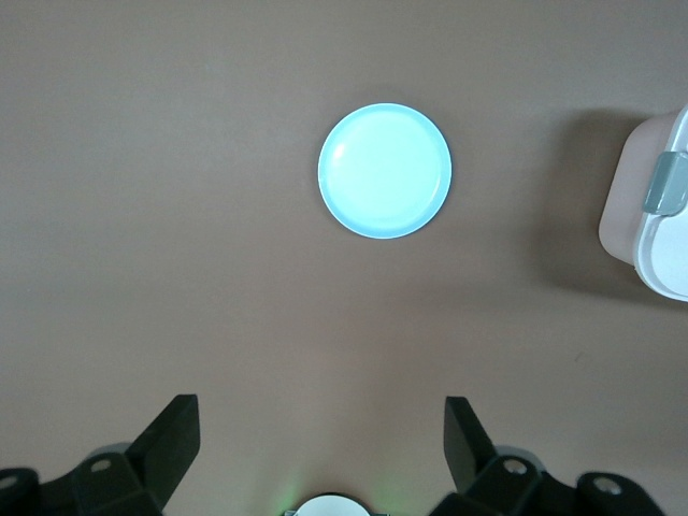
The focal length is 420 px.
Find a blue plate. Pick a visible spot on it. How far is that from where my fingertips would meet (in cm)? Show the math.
Where the fingertips would meet: pixel (321, 420), depth ~ 16.4 cm
Blue plate: pixel (385, 160), depth ~ 59.0 cm
Ahead = object depth - fingertip depth = 59.0 - 16.4 = 42.6 cm
Right of the fingertips ~ 6.4 cm
Down from the fingertips ~ -20.7 cm
Total distance = sqrt(ahead**2 + right**2 + down**2) = sqrt(42.6**2 + 6.4**2 + (-20.7)**2) = 47.8 cm
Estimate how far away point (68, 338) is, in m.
0.689
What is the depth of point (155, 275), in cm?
65.7
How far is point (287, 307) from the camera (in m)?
0.653
